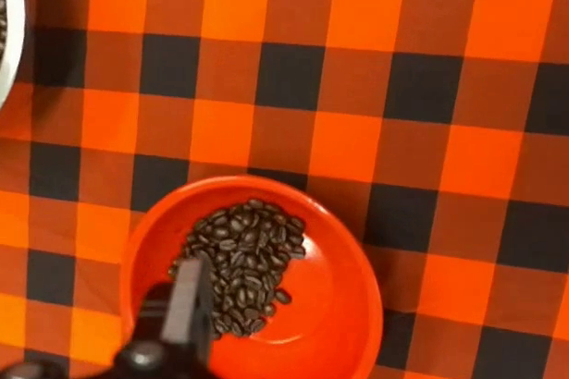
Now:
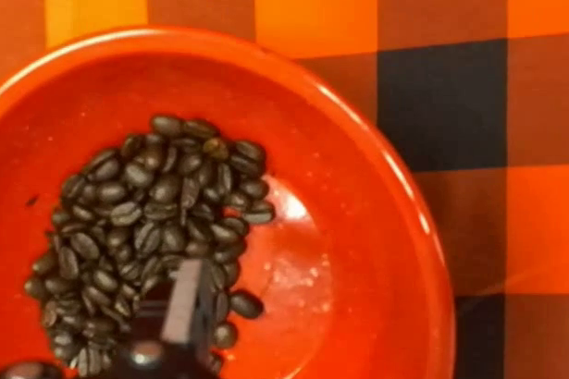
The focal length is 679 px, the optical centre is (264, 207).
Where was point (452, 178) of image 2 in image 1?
[400, 252]
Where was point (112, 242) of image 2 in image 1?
[218, 258]
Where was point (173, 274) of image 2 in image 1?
[247, 277]
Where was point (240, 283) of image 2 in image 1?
[281, 285]
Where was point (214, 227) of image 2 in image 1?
[272, 257]
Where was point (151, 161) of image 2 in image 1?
[245, 220]
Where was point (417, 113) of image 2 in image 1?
[387, 217]
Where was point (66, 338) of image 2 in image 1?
hidden
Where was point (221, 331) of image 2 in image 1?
[267, 308]
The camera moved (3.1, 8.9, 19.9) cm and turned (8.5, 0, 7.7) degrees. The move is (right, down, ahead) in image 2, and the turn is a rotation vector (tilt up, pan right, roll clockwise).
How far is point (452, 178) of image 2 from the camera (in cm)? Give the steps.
Same point in image 1: (400, 252)
Lens distortion: small
Without the rotation = (400, 252) rotated by (-8.5, 0, -7.7) degrees = (414, 335)
Parallax in y = 335 - 178 = 157 px
Pixels from centre = 335 - 207 = 128 px
Depth = (focal length * move down - pixels from centre * move ahead) / parallax = (679 * 8.9 - 128 * 19.9) / 157 = (6043.1 - 2547.2) / 157 = 3495.9 / 157 = 22.3 cm
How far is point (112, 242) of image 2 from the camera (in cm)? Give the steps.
Same point in image 1: (218, 258)
Lens distortion: small
Without the rotation = (218, 258) rotated by (-8.5, 0, -7.7) degrees = (231, 367)
Parallax in y = 367 - 242 = 125 px
Pixels from centre = 367 - 207 = 160 px
Depth = (focal length * move down - pixels from centre * move ahead) / parallax = (679 * 8.9 - 160 * 19.9) / 125 = (6043.1 - 3184) / 125 = 2859.1 / 125 = 22.9 cm
